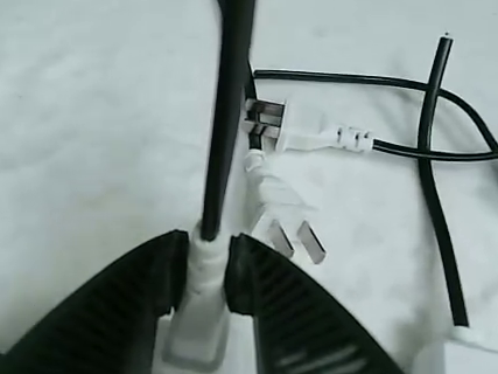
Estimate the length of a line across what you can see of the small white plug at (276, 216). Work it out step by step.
Real span ≈ 4.1 cm
Endpoints: (247, 183), (319, 263)
Span in pixels = √((319 − 247)² + (263 − 183)²) = 108 px
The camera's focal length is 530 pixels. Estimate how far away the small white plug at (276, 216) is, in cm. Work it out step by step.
Depth = focal length × real span ÷ span in pixels = 530 × 4.1 ÷ 108 = 20.1 cm
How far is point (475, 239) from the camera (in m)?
0.200
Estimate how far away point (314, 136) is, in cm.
21.8
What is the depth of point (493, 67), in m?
0.266
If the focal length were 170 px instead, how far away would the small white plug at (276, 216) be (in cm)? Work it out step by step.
Depth = focal length × real span ÷ span in pixels = 170 × 4.1 ÷ 108 = 6.5 cm
